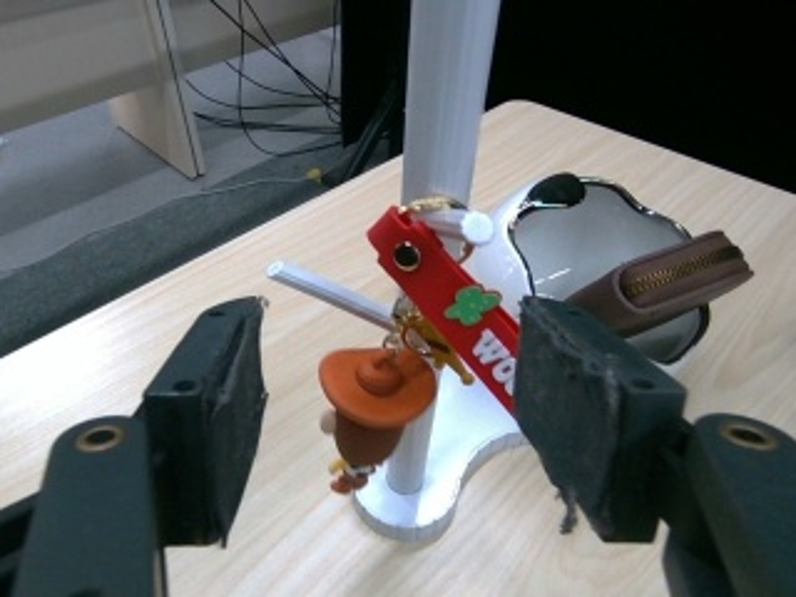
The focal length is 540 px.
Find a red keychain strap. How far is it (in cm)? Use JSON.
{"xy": [456, 304], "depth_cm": 14.8}
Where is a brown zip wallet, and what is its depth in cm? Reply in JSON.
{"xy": [675, 279], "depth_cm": 23.6}
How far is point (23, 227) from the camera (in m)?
1.602
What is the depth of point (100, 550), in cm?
5.0
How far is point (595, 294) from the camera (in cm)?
25.1
